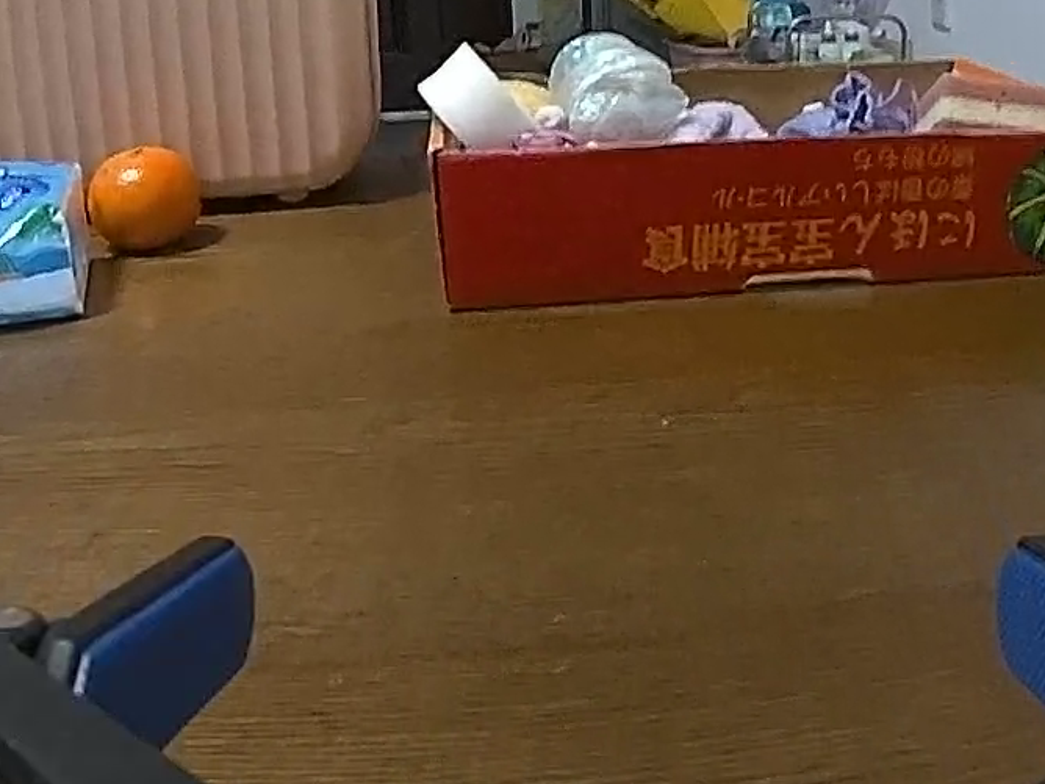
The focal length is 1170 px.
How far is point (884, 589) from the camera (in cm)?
29.1
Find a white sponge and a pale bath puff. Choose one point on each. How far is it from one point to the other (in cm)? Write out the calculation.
White sponge: at (476, 96), depth ≈ 51.6 cm
Pale bath puff: at (614, 83), depth ≈ 53.9 cm
Gap across the image ≈ 6.2 cm
Depth gap = 53.9 − 51.6 = 2.3 cm
Straight-line distance = √(gap across the image² + depth gap²) = √(6.2² + 2.3²) = 6.6 cm
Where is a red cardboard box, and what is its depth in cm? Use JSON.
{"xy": [778, 224], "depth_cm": 50.1}
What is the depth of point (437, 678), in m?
0.26
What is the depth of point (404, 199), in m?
0.69
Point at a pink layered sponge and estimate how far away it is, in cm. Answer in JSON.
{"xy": [1005, 107], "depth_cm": 52.8}
